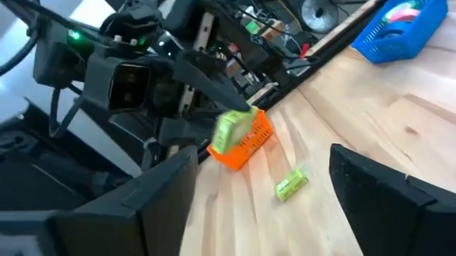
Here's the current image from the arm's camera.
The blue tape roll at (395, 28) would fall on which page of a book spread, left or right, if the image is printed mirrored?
left
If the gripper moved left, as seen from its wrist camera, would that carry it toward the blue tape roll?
no
